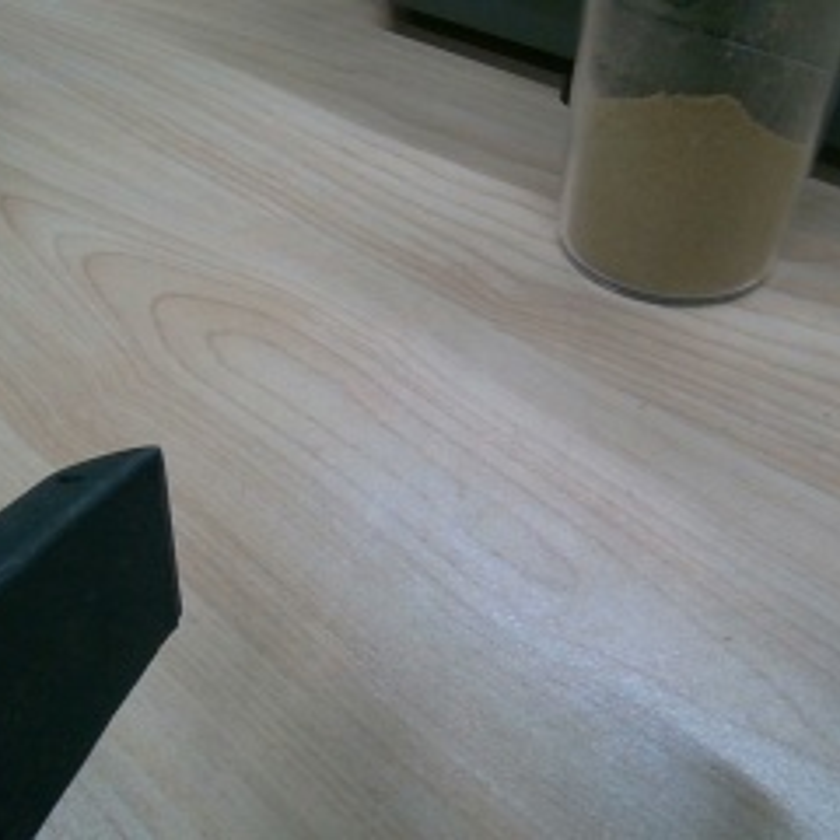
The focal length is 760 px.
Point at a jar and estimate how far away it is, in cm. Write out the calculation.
Location: (708, 159)
Edges: (570, 136), (811, 156)
Apparent size = sqrt((811 - 570)^2 + (156 - 136)^2) = 242 px
True size ≈ 4.6 cm
Depth = focal length * true size / apparent size = 760 * 4.6 / 242 = 14.4 cm
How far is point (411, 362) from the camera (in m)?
0.149
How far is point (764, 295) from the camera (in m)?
0.163
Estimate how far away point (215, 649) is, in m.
0.109
